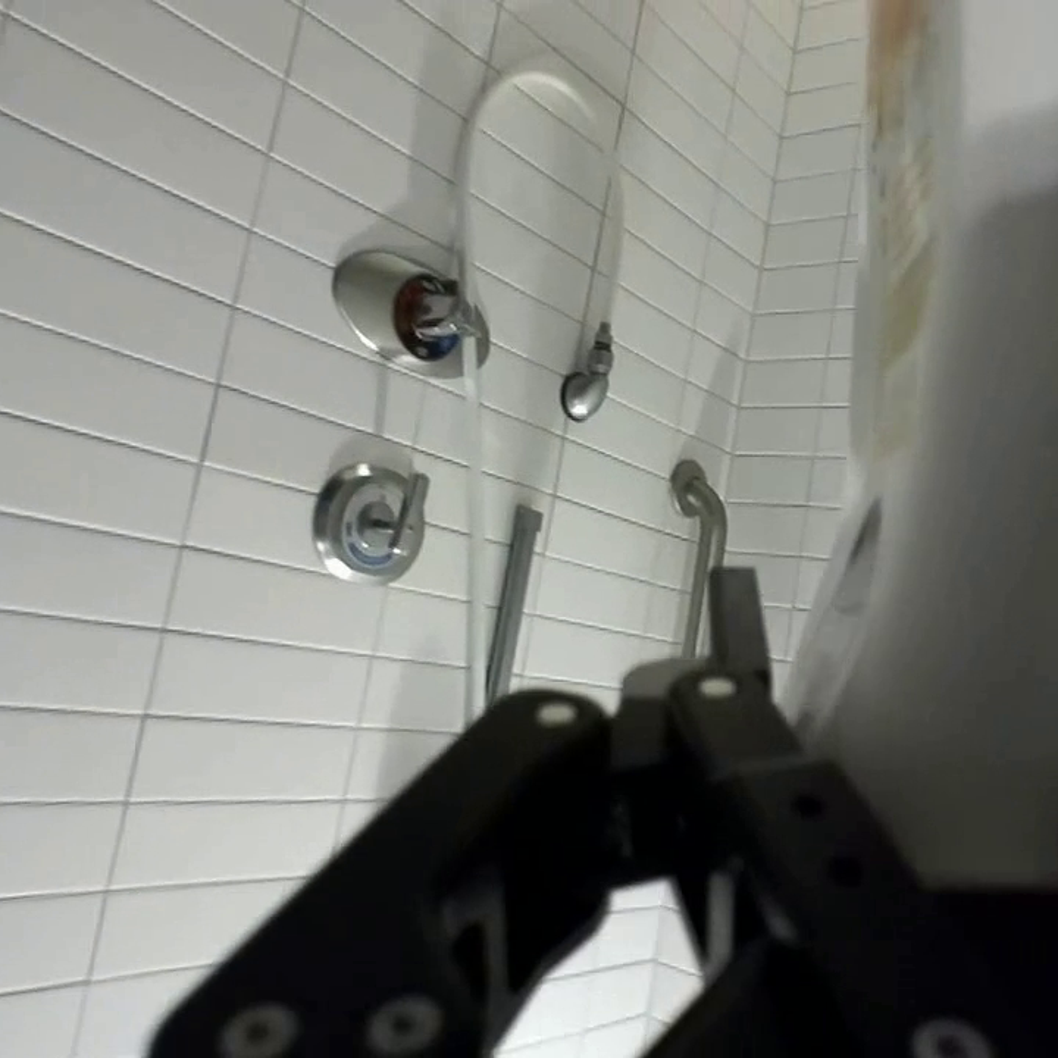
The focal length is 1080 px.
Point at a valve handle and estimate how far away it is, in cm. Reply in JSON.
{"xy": [369, 522], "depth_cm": 109.4}
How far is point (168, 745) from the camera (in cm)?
94.3
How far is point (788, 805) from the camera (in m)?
0.097
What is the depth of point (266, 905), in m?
1.028
